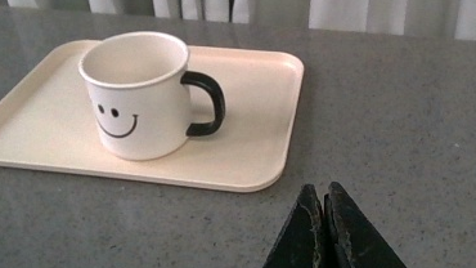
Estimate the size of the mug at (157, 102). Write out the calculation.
Physical size ≈ 11.9 cm
Edges: (136, 32), (172, 151)
Size in pixels = √((172 − 136)² + (151 − 32)²) = 124 px
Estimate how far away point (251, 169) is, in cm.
45.7
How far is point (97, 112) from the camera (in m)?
0.445
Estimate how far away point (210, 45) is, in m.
0.663
